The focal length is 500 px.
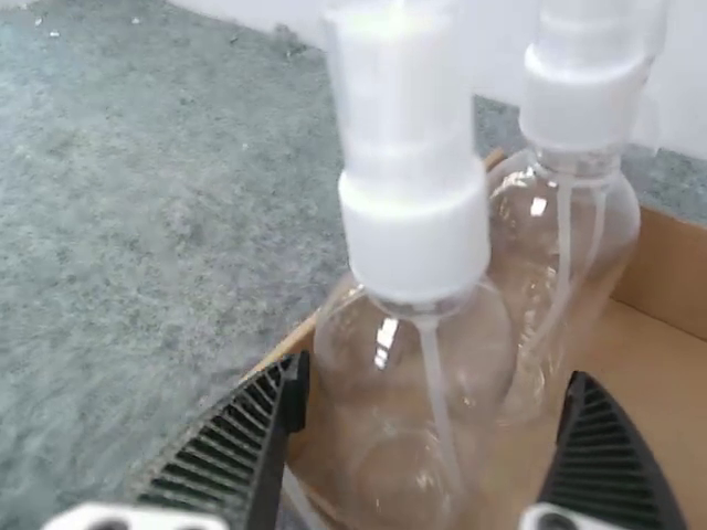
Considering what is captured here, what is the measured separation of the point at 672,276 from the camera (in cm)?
19.4

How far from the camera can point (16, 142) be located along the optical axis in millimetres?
313

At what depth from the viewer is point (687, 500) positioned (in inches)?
6.29

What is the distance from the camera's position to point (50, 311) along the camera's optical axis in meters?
0.217

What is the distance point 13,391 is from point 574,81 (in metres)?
0.214

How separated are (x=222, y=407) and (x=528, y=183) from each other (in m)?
0.087

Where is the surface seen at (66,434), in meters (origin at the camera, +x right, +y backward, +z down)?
(-0.106, -0.178, 0.060)

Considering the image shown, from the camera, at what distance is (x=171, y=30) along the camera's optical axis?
0.440 meters

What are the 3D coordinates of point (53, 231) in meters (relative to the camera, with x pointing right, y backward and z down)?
(-0.158, -0.254, -0.018)

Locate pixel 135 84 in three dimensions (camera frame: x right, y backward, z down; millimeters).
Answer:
(-169, -369, -134)

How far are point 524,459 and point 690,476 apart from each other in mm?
55

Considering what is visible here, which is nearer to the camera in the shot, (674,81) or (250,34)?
(674,81)

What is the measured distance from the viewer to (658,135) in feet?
1.009

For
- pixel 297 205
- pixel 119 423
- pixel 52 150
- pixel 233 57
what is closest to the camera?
pixel 119 423

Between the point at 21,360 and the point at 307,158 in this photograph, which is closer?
the point at 21,360

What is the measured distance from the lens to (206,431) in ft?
0.293

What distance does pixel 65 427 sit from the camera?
7.07 inches

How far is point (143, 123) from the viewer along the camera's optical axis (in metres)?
0.329

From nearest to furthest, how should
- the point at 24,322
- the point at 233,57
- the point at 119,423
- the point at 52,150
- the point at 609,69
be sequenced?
the point at 609,69 → the point at 119,423 → the point at 24,322 → the point at 52,150 → the point at 233,57

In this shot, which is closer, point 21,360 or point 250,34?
point 21,360

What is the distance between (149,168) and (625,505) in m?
0.287

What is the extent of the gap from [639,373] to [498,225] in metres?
0.104
